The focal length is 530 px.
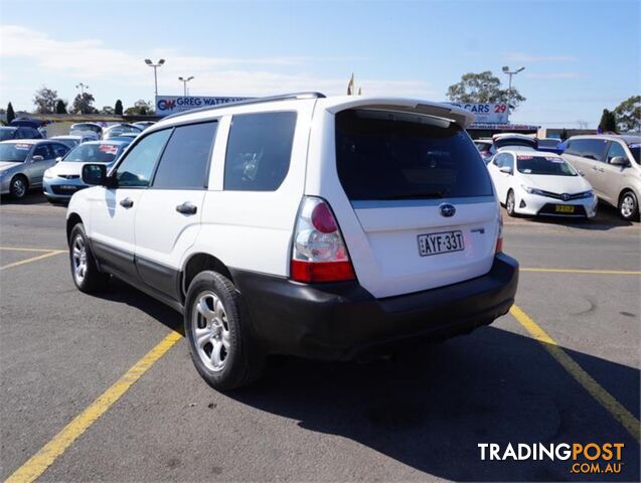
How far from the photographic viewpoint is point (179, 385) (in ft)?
11.7

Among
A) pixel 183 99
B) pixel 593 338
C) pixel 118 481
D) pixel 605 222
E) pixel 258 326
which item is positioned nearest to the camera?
pixel 118 481

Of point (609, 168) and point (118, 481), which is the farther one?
point (609, 168)

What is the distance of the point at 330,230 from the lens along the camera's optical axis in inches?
111

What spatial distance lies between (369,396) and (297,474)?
94 cm

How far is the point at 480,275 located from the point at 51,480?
2.73 meters

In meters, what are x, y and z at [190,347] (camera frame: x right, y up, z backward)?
(-0.91, -0.75, -3.71)

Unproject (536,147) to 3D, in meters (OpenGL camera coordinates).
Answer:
(7.77, 3.38, -18.89)

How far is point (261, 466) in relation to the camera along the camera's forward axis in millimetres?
2713

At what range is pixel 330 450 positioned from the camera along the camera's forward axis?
9.39 ft

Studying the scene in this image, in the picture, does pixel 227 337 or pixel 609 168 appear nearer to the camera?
pixel 227 337

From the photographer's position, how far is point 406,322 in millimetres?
2924

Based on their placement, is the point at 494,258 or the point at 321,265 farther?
the point at 494,258

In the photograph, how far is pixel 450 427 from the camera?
10.2 ft

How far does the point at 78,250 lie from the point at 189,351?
2640 millimetres

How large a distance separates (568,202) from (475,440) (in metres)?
10.1

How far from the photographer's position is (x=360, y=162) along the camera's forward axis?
3039 millimetres

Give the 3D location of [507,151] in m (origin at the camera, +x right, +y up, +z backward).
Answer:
(4.94, 2.38, -13.88)

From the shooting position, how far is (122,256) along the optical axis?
4645mm

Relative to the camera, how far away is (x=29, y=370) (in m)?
3.80

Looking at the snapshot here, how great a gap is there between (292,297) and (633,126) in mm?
86852

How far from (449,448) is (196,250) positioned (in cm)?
198

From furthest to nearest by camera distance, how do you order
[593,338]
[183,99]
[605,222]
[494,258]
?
[183,99], [605,222], [593,338], [494,258]
